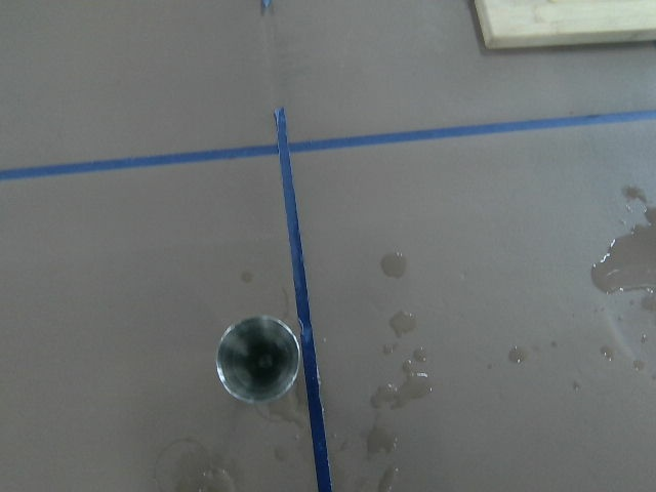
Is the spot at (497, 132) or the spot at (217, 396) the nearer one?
spot at (217, 396)
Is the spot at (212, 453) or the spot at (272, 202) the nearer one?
spot at (212, 453)
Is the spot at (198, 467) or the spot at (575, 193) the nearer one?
spot at (198, 467)
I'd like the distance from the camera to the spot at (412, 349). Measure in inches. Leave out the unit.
15.5
